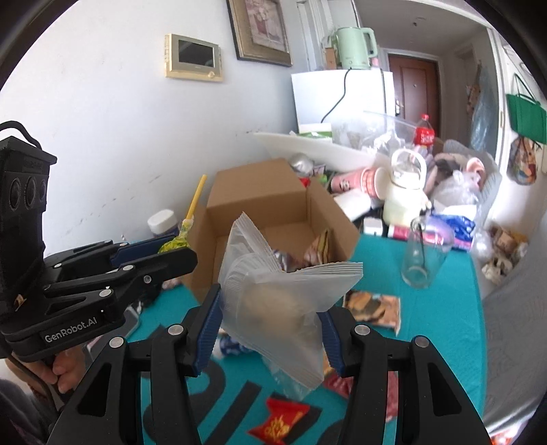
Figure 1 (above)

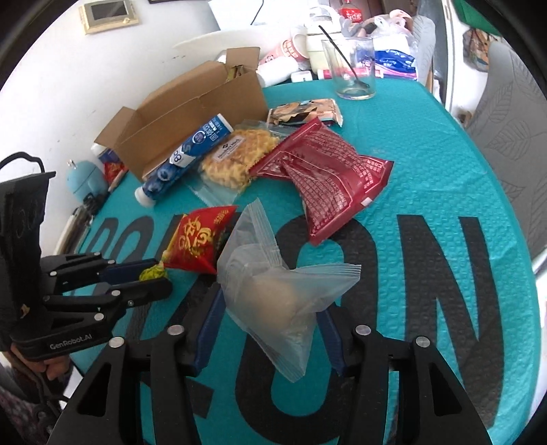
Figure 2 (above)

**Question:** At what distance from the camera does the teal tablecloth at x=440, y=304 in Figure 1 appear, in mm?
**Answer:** About 262 millimetres.

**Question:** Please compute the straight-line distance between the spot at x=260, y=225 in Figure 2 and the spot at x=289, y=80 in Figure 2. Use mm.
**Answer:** My estimate is 482 millimetres.

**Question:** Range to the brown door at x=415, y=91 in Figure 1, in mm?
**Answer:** Estimated at 2257 millimetres.

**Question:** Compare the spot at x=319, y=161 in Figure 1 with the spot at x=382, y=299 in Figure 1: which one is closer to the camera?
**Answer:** Pretty sure it's the spot at x=382, y=299 in Figure 1.

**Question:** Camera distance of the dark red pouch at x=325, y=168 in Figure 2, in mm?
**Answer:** Close to 156 millimetres.

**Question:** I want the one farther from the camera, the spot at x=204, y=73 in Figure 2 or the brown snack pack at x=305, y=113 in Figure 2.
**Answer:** The spot at x=204, y=73 in Figure 2, it's more distant.

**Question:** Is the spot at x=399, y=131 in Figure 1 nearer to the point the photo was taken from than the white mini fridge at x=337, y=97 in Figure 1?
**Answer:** yes

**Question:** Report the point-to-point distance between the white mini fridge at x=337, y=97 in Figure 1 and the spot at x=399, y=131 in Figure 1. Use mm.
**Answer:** Roughly 475 millimetres in a straight line.

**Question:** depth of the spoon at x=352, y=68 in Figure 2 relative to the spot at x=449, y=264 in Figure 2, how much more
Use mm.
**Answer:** About 119 millimetres further away.

